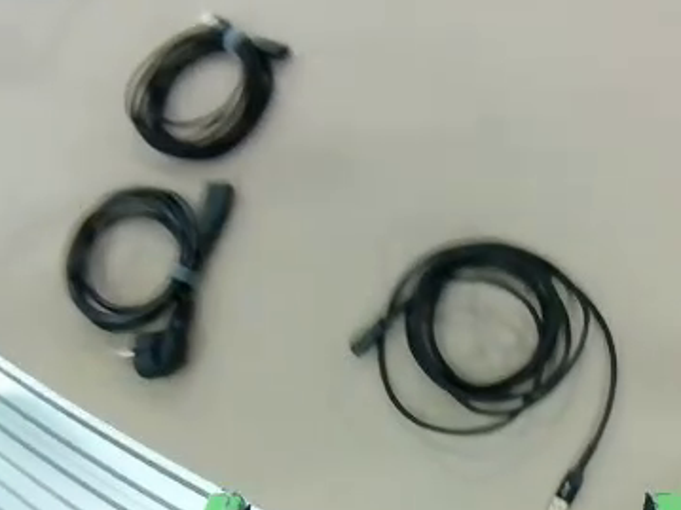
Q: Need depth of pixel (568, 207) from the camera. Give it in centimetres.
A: 50.1
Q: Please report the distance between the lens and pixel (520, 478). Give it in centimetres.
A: 45.9
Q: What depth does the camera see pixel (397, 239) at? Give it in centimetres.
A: 52.4
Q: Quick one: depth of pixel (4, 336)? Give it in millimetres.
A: 586
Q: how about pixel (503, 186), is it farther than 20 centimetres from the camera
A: Yes.
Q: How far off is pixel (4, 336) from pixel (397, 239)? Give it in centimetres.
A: 36.9
